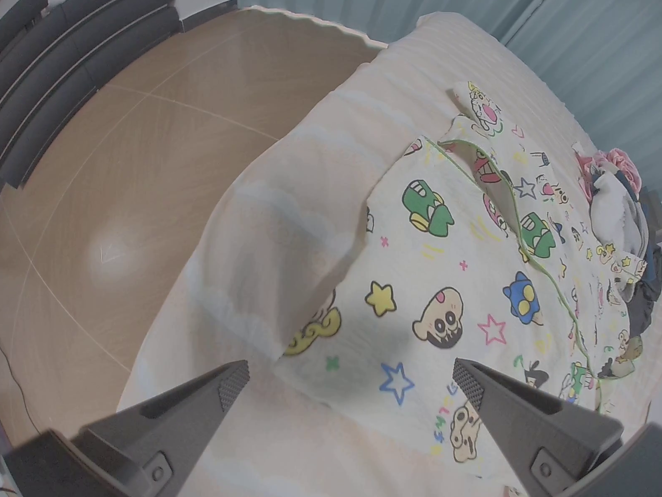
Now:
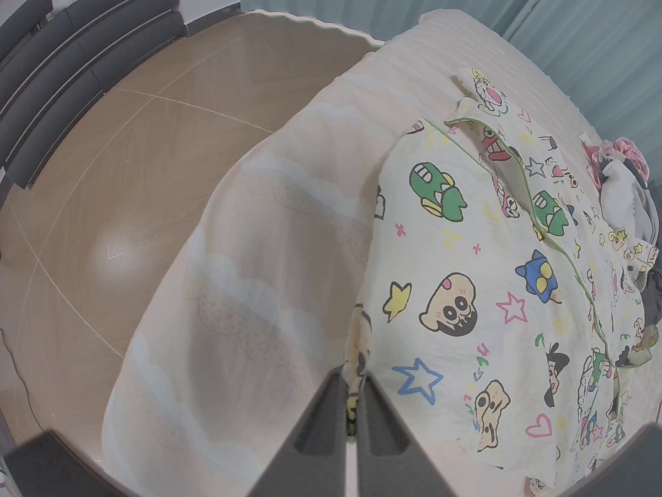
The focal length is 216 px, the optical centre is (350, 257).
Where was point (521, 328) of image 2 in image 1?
[500, 349]
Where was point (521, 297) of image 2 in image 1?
[501, 320]
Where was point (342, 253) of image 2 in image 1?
[332, 287]
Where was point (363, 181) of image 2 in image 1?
[353, 213]
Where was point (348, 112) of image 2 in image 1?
[341, 135]
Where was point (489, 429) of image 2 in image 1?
[468, 442]
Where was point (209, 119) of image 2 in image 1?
[202, 120]
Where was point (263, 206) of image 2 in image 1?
[257, 239]
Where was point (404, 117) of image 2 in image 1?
[397, 140]
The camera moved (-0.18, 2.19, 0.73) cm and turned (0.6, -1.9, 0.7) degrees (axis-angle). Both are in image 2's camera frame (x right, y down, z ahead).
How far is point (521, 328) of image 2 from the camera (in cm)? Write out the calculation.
Match in image 1: (500, 349)
Lens distortion: too large to triangulate
Depth ≈ 12.5 cm
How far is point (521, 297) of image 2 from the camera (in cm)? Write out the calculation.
Match in image 1: (501, 320)
Lens distortion: too large to triangulate
Depth ≈ 13.3 cm
